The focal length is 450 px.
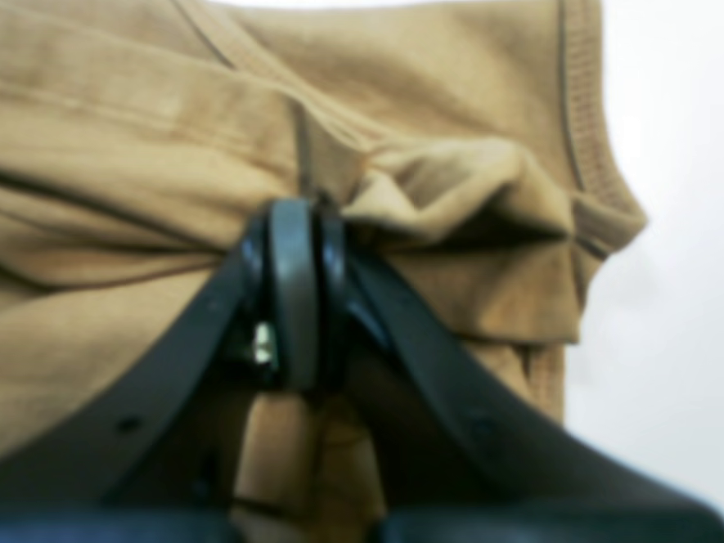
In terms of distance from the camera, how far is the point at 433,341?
0.243 ft

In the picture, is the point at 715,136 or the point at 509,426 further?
the point at 715,136

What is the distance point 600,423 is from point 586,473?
0.07m

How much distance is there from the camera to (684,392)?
112 millimetres

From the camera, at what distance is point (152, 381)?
61 millimetres

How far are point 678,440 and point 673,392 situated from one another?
0.01m

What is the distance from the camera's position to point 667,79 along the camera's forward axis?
115 millimetres

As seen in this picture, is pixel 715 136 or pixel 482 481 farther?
pixel 715 136

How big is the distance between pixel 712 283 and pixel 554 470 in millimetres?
88

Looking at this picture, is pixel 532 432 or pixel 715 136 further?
pixel 715 136

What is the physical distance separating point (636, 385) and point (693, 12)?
0.09 meters

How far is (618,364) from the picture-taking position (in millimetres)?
111

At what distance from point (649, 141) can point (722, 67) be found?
0.083 ft

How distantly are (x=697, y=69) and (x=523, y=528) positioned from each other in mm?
124

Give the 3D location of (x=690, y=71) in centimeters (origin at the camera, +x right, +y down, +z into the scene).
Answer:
(7.8, -4.8, 11.6)

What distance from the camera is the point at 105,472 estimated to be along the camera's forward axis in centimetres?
4.6

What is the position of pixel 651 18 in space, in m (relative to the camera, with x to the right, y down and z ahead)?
(0.070, -0.061, 0.116)

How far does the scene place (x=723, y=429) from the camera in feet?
0.37

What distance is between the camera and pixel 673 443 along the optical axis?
11.2 cm

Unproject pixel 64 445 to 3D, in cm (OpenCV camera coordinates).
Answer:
(-3.5, 2.1, 5.0)

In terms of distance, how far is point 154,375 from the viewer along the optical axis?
0.06 meters
